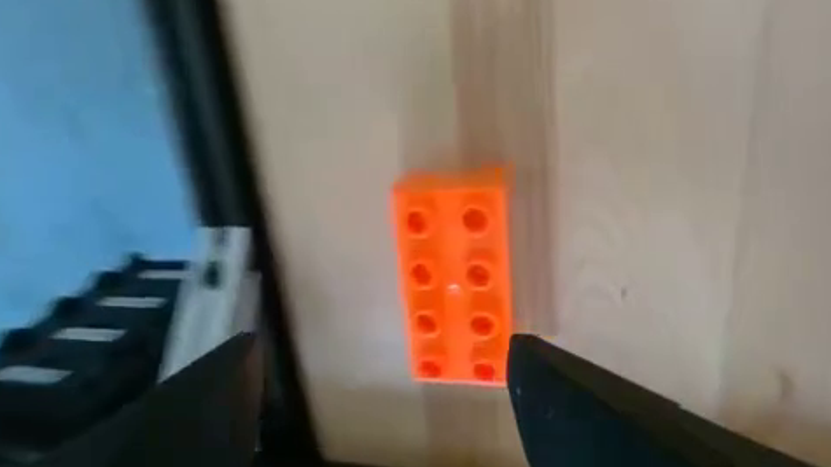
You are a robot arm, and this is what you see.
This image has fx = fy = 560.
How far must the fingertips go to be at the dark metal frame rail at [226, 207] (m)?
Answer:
0.119m
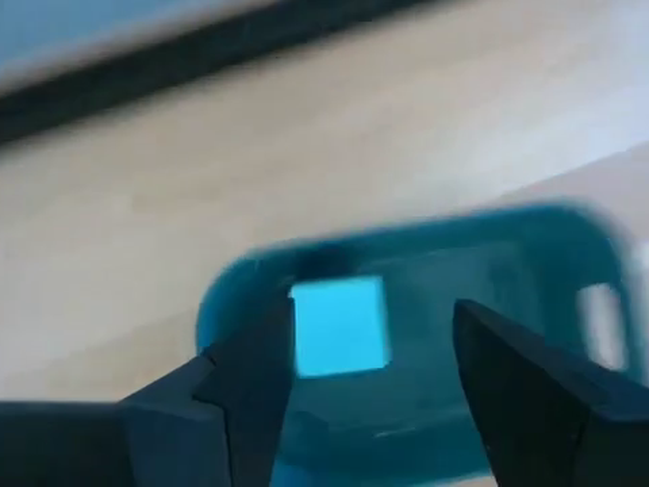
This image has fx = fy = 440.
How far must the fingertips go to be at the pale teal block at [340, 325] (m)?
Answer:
0.056m
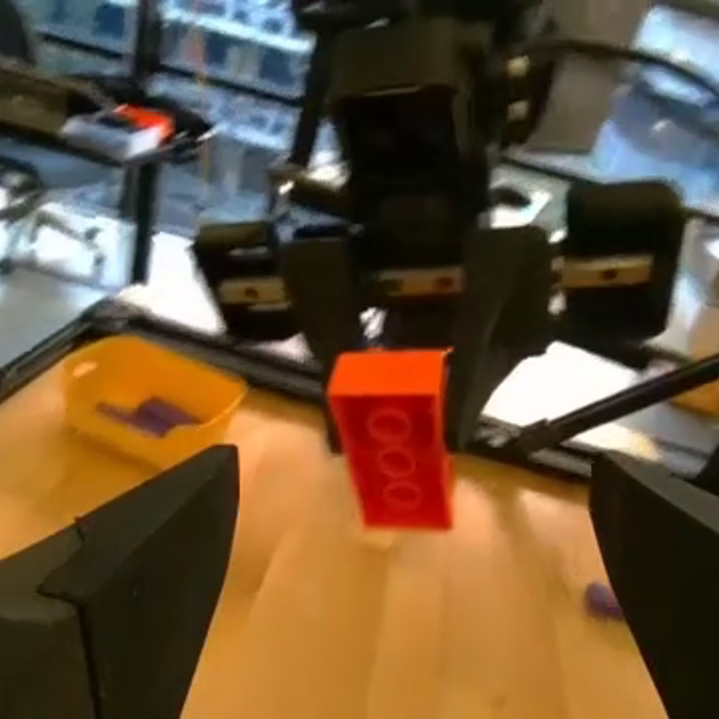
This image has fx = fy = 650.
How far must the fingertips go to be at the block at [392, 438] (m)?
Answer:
0.095m
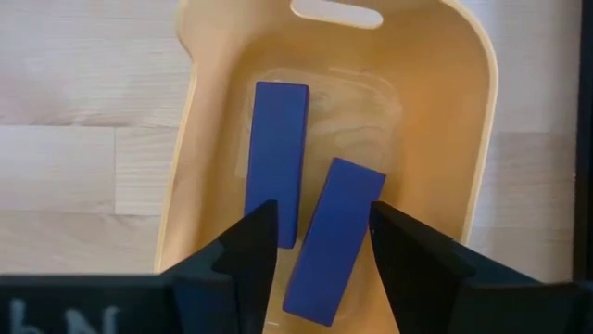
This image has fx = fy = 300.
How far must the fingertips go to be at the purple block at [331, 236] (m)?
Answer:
0.030m
